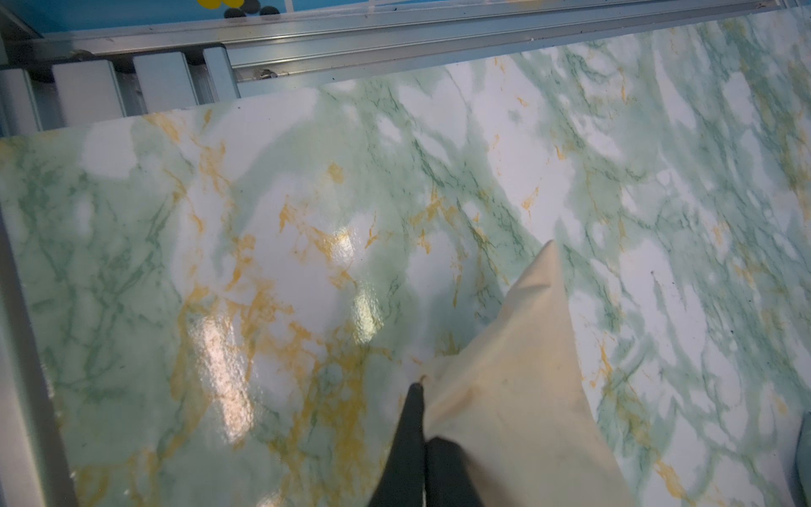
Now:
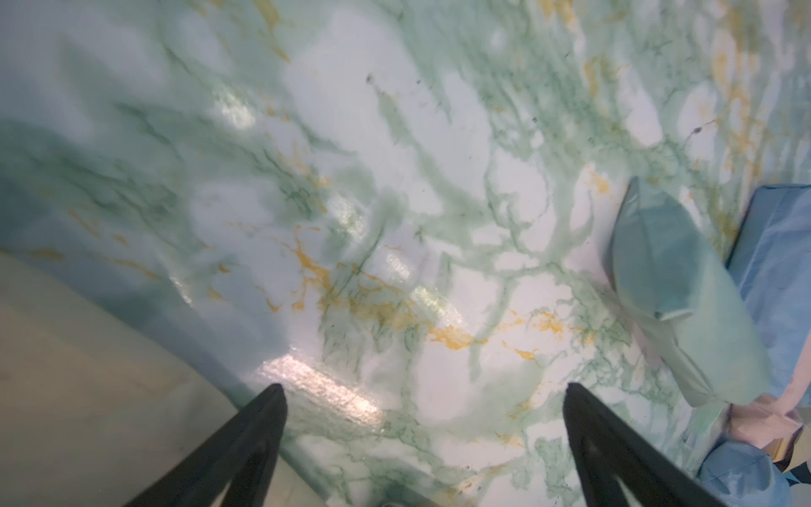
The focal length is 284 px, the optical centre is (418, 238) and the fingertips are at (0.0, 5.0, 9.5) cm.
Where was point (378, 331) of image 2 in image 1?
[626, 436]
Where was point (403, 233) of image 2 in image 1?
[652, 368]
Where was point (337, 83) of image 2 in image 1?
[638, 268]
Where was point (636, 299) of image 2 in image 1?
out of view
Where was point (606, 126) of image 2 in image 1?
[779, 359]
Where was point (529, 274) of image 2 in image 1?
[728, 456]
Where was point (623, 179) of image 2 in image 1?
[797, 410]
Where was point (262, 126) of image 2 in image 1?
[607, 276]
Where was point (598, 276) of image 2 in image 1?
[786, 498]
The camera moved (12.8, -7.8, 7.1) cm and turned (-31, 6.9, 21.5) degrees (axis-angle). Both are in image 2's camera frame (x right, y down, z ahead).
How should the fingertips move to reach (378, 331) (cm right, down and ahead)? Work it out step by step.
In image 1: (626, 436)
Lens distortion: small
Corrected for the turn = (626, 436) rotated by (31, -6.9, -21.5) degrees = (577, 190)
Disparity in x = 577 − 378 = 199 px
Pixels from centre = 577 − 418 = 159 px
Depth = (focal length × move right − pixels from centre × move ahead) / disparity = (284 × 12.8 − 159 × 7.1) / 199 = (3635.2 − 1128.9) / 199 = 2506.3 / 199 = 12.6 cm
Right of the camera ≈ -1.8 cm
Down from the camera ≈ 3.9 cm
From the fingertips = (right, down, depth) − fingertips = (-1.8, 3.9, 12.6) − (0.0, 5.0, 9.5) = (-1.8, -1.1, 3.1) cm
Would closing now pinch that exact spot? no
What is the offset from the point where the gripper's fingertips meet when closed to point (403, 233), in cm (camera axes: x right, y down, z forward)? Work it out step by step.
In image 1: (652, 368)
Lens distortion: small
Corrected for the turn = (652, 368) rotated by (31, -6.9, -21.5) degrees = (598, 127)
Disparity in x = 598 − 403 = 195 px
Pixels from centre = 598 − 418 = 180 px
Depth = (focal length × move right − pixels from centre × move ahead) / disparity = (284 × 12.8 − 180 × 7.1) / 195 = (3635.2 − 1278) / 195 = 2357.2 / 195 = 12.1 cm
Right of the camera = (x − centre x) × depth / focal length = (403 − 418) × 12.1 / 284 = -0.6 cm
Down from the camera = (y − centre y) × depth / focal length = (233 − 238) × 12.1 / 284 = -0.2 cm
From the fingertips = (right, down, depth) − fingertips = (-0.6, -0.2, 12.1) − (0.0, 5.0, 9.5) = (-0.6, -5.2, 2.6) cm
Would closing now pinch that exact spot? no
